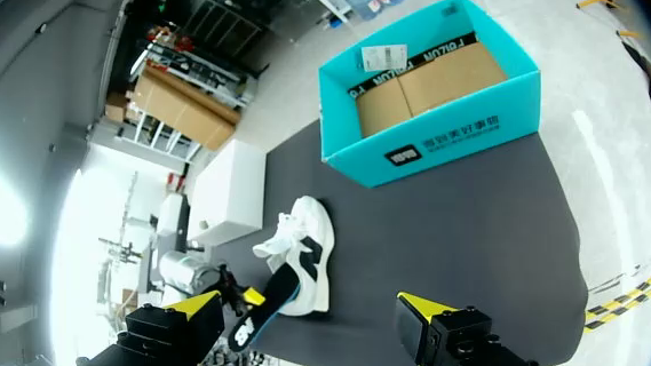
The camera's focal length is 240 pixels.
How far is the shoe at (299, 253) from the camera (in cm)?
57.1
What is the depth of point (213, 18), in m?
3.19
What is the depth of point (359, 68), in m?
0.52
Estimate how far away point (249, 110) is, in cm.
318.6
